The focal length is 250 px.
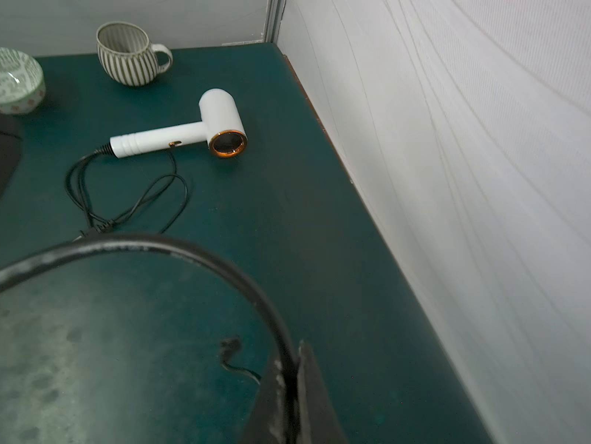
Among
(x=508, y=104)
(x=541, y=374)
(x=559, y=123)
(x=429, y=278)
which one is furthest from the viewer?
(x=429, y=278)

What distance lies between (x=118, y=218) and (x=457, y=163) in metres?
0.566

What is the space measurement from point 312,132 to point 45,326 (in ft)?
1.993

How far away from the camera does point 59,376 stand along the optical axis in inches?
12.64

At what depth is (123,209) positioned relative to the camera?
0.426 meters

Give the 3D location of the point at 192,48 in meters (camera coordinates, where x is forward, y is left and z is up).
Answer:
(0.634, 0.271, 0.424)

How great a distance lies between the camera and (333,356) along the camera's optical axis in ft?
1.449

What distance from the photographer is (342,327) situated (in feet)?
1.531

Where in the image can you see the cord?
(192, 256)

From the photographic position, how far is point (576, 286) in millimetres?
326

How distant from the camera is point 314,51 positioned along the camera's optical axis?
628 mm

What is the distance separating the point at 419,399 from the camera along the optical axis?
1.508 feet

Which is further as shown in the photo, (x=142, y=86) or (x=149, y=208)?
(x=142, y=86)

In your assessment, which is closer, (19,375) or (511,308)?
(19,375)

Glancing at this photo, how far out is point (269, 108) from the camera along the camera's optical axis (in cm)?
62.8

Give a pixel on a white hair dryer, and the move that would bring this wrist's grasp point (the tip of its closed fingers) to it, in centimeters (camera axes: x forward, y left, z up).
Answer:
(192, 133), offset (39.1, 20.3, 21.5)

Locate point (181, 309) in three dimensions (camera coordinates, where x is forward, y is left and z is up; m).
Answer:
(0.395, 0.184, -0.130)

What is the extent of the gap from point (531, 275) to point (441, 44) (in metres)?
0.337

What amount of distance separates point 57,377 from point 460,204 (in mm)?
633
